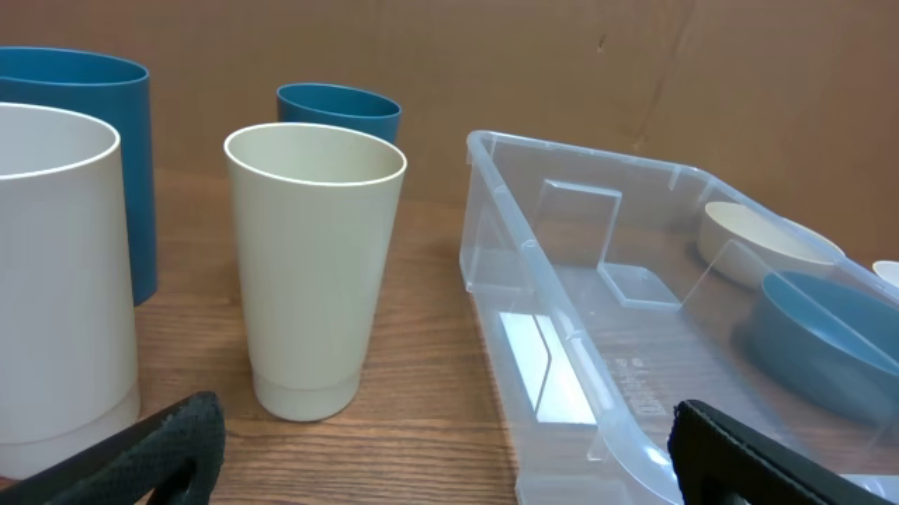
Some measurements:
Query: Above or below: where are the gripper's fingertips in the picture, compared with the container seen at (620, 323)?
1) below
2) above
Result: 1
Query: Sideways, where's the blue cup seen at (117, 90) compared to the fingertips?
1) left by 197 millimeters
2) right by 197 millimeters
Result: 1
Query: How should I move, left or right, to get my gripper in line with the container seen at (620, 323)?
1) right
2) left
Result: 1
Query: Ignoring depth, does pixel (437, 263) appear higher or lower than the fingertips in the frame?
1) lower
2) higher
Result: 2
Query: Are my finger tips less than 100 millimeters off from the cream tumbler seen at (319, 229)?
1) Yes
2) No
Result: 2
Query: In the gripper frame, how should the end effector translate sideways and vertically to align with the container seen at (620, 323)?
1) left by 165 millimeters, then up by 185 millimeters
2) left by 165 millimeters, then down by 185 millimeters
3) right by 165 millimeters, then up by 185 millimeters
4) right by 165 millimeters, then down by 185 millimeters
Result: 4
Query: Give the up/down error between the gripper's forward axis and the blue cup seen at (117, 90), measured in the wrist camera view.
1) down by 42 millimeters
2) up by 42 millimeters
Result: 2
